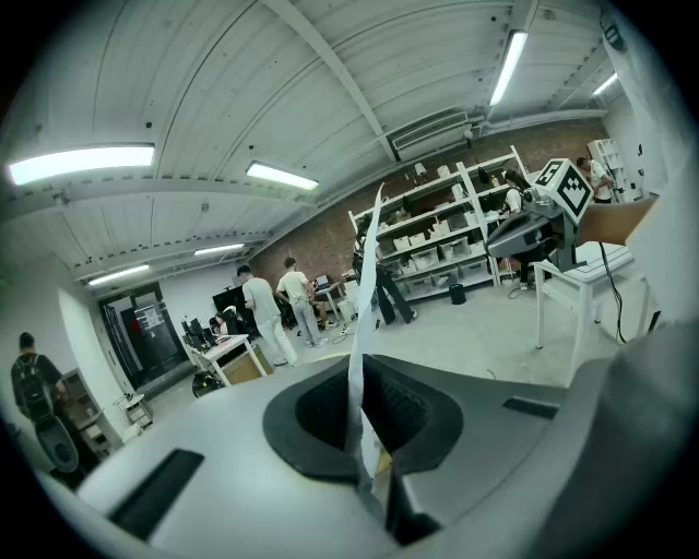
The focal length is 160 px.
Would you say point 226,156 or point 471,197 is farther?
point 471,197

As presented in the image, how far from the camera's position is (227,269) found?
4393 millimetres

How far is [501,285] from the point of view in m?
2.14

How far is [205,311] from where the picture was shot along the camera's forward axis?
142.74 inches

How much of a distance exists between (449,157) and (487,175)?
915 mm

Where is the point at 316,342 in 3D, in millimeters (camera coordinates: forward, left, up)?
(2699, 640, -1127)

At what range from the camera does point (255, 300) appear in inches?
81.42

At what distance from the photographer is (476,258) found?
233.1cm

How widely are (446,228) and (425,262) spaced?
0.66m

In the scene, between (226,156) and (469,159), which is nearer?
(226,156)

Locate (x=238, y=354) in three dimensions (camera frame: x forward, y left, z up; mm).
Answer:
(1943, 1628, -1098)

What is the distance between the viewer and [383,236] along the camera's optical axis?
121.65 inches

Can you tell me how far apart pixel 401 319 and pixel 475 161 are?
3.13 metres

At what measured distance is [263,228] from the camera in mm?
4055

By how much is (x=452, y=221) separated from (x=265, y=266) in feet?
17.08

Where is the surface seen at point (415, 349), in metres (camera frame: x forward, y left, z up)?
(1.715, -0.704, -0.826)

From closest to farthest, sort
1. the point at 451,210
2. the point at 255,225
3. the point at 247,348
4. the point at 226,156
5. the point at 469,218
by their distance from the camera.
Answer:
the point at 226,156 < the point at 247,348 < the point at 469,218 < the point at 451,210 < the point at 255,225

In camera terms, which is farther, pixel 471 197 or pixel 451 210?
pixel 451 210

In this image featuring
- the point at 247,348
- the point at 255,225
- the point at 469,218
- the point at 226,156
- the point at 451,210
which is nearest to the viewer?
the point at 226,156

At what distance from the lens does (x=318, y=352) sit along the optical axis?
2.48 metres

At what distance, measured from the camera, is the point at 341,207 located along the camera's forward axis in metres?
3.52

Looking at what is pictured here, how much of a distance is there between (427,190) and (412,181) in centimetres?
49.6

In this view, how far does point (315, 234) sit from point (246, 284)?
91.07 inches
